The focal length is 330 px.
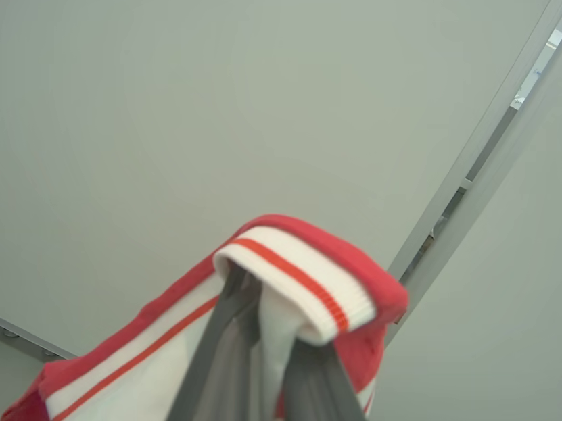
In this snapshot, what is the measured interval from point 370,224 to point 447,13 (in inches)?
14.35

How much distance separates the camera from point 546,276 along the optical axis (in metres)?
0.641

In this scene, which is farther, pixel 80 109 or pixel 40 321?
pixel 40 321

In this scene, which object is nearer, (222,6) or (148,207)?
(222,6)

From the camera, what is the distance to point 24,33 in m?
0.551

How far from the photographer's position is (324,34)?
55.5 centimetres

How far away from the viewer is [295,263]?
0.289 feet

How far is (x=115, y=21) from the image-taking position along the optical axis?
21.59 inches

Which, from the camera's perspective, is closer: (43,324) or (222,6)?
(222,6)

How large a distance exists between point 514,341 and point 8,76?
1.096 metres

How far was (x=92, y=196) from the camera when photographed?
0.616 meters

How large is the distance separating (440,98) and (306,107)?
22.5 centimetres

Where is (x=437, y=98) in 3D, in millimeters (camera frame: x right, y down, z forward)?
(262, -187, 580)

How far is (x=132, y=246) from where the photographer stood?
2.088ft

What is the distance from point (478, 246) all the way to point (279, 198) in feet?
1.236

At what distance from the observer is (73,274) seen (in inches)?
25.52

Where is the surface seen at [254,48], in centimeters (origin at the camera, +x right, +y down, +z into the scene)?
(-4.5, -27.3, 56.0)

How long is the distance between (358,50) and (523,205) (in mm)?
398

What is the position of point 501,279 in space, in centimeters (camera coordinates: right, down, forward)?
(41.3, 13.0, 64.5)

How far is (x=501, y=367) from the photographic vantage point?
68.0 cm

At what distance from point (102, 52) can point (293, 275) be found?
64.3cm
